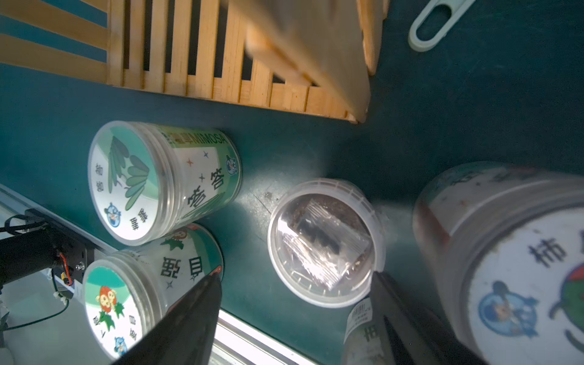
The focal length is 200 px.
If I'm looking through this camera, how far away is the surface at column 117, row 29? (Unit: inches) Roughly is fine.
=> 9
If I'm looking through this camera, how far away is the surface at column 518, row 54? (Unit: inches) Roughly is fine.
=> 5
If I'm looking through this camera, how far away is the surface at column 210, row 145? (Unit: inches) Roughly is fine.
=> 7
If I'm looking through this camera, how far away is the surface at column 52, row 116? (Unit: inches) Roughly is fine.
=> 13
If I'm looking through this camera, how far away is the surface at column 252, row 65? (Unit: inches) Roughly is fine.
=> 7
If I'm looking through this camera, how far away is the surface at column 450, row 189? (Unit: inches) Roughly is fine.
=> 4
